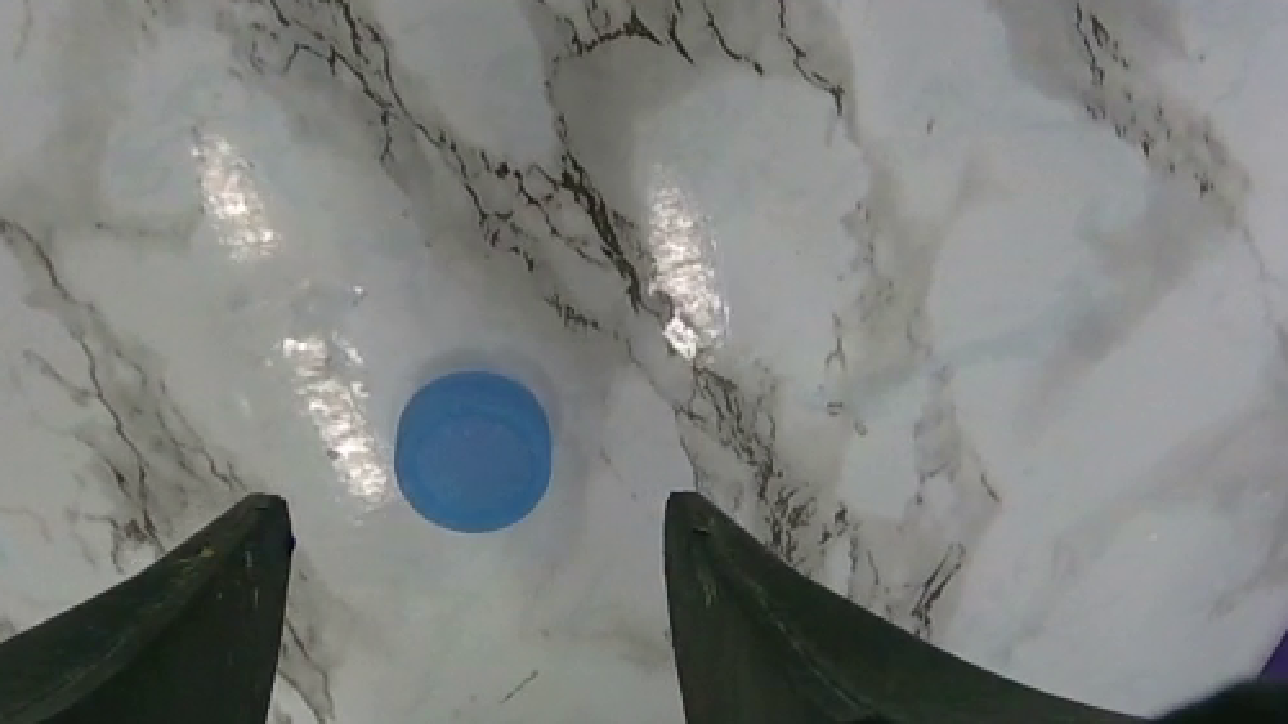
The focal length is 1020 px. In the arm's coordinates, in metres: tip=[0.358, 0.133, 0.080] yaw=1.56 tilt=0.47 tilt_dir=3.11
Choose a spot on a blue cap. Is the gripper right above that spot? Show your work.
Blue cap: pixel (475, 441)
Going straight down, the gripper lands at: (479, 357)
Gap right in the image: about -0.001 m
Gap up in the image: about -0.016 m
Image right, in the arm's axes = (cos(yaw), sin(yaw)) = (cos(1.56), sin(1.56)) = (0.011, 1.000)
Image up, in the arm's axes = (-sin(yaw), cos(yaw)) = (-1.000, 0.011)
Move = gap right * image right + gap up * image up = -0.001 * (0.011, 1.000) + (-0.016) * (-1.000, 0.011) = (0.016, -0.001) m
Goal = tip + move = (0.358, 0.133) + (0.016, -0.001) = (0.374, 0.132) m
Distance to move = sqrt(0.016^2 + (-0.001)^2) = 0.016 m
Lined up (within 0.02 m)? 0.016 < 0.02, so yes
